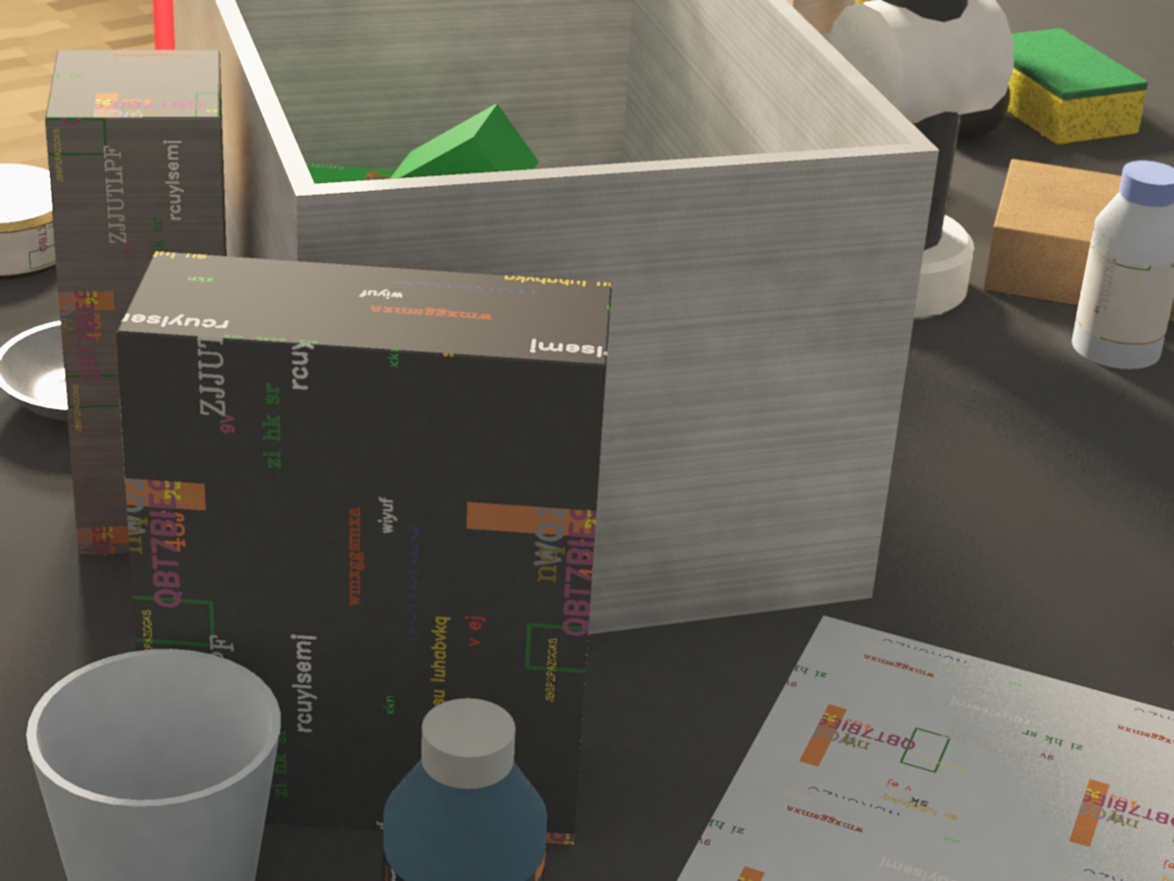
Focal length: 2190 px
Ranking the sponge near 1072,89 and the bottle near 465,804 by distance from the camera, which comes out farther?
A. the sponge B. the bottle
A.
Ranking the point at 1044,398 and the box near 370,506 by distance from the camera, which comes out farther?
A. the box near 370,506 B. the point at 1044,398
B.
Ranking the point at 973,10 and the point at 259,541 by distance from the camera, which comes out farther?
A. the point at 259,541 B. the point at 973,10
B.
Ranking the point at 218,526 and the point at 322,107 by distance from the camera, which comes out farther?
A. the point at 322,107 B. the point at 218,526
A.
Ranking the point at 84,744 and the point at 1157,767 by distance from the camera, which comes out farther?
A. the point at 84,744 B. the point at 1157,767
B.
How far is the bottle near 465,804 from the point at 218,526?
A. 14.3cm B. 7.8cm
A.
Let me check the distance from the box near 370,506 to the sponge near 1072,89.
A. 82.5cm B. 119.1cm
A.
